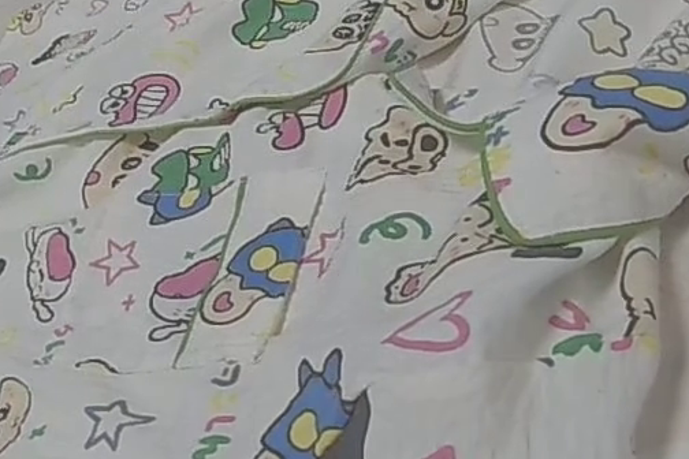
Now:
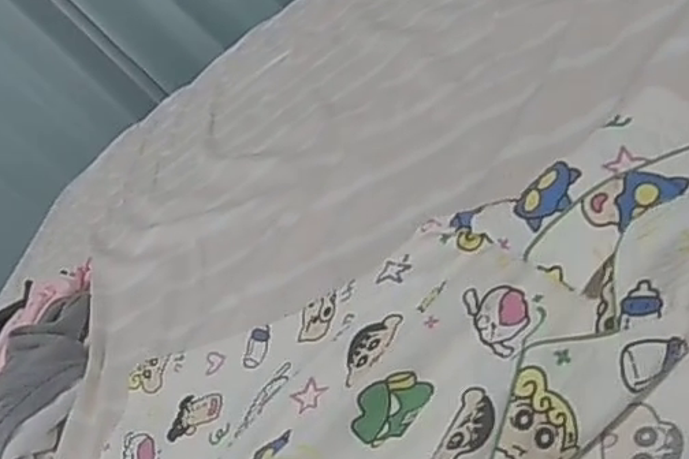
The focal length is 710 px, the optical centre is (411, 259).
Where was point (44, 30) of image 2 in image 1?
out of view
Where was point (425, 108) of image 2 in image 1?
out of view
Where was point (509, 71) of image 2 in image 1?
out of view
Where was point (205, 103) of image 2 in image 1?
out of view
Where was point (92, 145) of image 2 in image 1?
out of view
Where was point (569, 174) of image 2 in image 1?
out of view
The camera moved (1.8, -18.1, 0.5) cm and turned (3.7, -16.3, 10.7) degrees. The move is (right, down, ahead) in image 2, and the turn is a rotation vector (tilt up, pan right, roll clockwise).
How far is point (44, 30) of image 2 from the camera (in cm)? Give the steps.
Same point in image 1: out of view, so can't triangulate
Estimated depth ≈ 166.8 cm
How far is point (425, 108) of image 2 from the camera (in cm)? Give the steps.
Same point in image 1: out of view, so can't triangulate
Estimated depth ≈ 63.9 cm
